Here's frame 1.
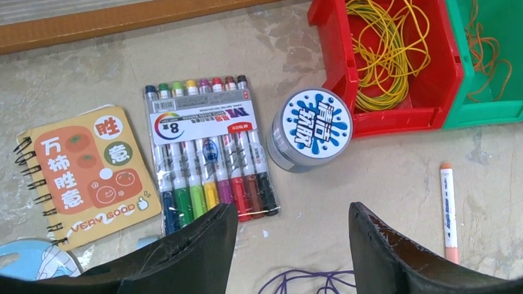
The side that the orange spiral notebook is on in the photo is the left.
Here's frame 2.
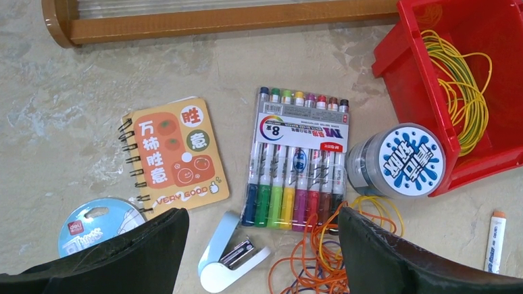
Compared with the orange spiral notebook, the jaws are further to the right in the image.
